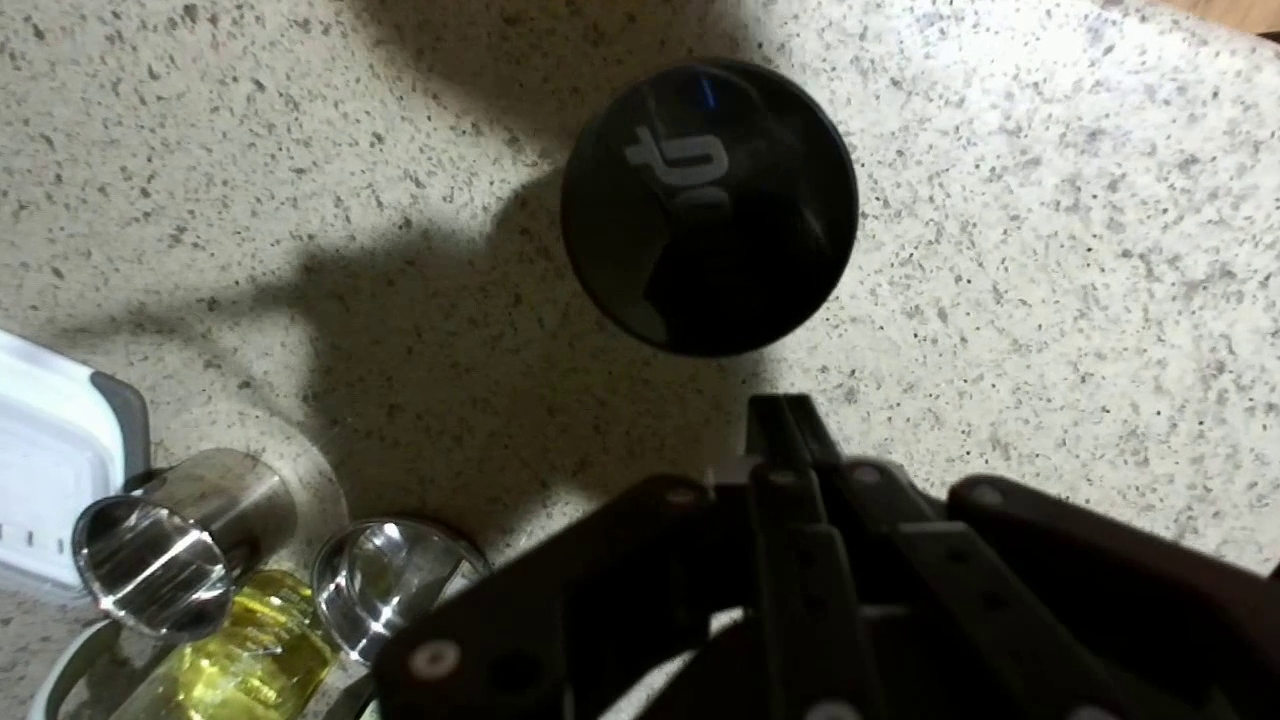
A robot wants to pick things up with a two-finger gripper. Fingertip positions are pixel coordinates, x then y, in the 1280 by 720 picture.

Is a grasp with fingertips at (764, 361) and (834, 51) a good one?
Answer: Yes

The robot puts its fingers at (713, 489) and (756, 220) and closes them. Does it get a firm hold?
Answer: No

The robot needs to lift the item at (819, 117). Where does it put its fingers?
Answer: [[569, 138], [852, 266]]

